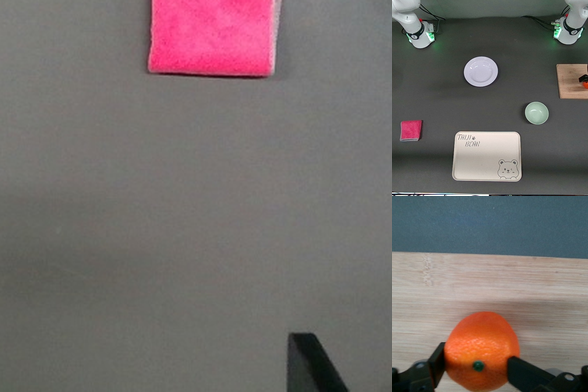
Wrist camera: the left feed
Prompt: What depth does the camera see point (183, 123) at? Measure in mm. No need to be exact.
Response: 543

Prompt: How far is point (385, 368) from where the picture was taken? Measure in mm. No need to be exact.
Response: 610

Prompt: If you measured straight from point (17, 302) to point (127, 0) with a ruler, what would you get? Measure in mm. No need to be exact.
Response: 344

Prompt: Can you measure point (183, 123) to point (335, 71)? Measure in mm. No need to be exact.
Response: 157

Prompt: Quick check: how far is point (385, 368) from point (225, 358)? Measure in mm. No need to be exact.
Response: 173

